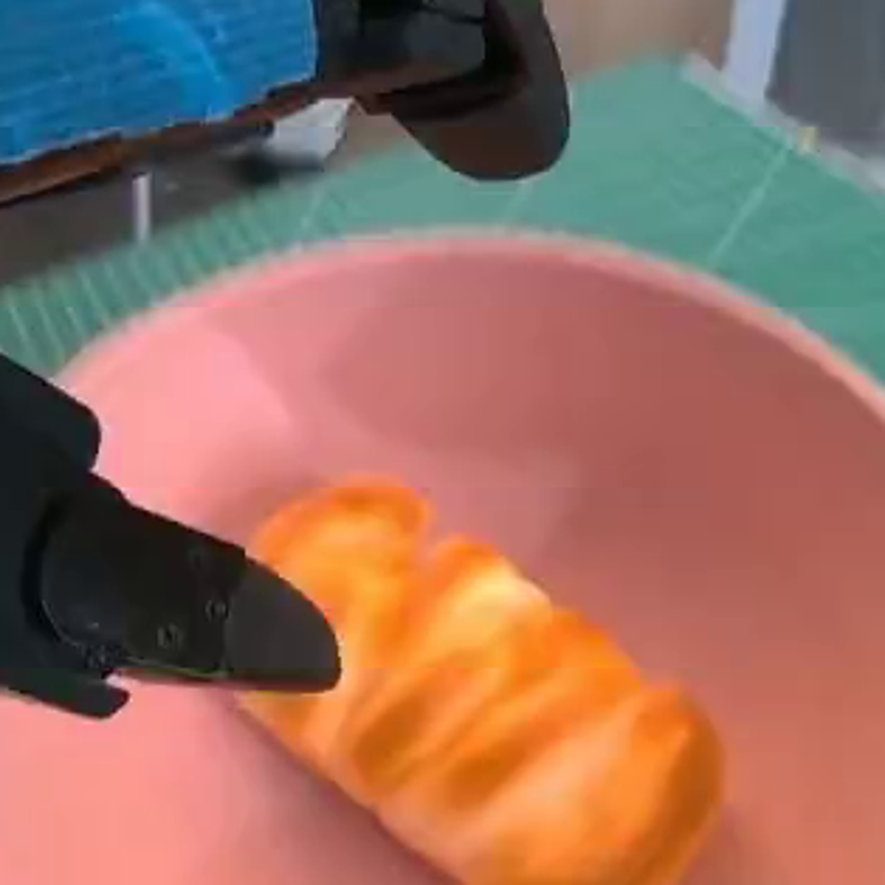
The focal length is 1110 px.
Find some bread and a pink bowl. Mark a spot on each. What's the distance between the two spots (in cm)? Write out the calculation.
Bread: pixel (503, 722), depth ≈ 21.4 cm
Pink bowl: pixel (855, 542), depth ≈ 22.2 cm
Gap across the image ≈ 8.0 cm
Depth gap = 22.2 − 21.4 = 0.8 cm
Straight-line distance = √(gap across the image² + depth gap²) = √(8.0² + 0.8²) = 8.0 cm
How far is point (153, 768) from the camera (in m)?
0.229
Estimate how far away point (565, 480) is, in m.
0.275
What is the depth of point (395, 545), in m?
0.248
